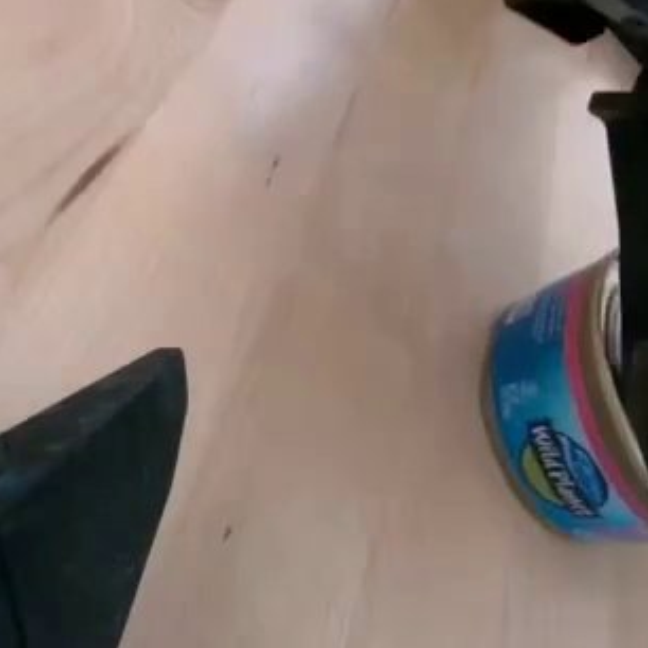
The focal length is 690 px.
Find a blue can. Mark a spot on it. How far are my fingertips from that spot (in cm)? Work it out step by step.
Where the fingertips would meet: at (397, 389), depth: about 10.9 cm
Blue can: at (555, 416), depth: about 18.2 cm
Forward = object depth - fingertip depth = 18.2 - 10.9 = 7.3 cm
Right of the fingertips: about 4.9 cm
Down from the fingertips: about 1.9 cm
Straight-line distance = sqrt(forward^2 + right^2 + down^2) = sqrt(7.3^2 + 4.9^2 + 1.9^2) = 9.0 cm
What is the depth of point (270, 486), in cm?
14.8
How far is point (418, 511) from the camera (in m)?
0.171
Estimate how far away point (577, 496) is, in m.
0.182
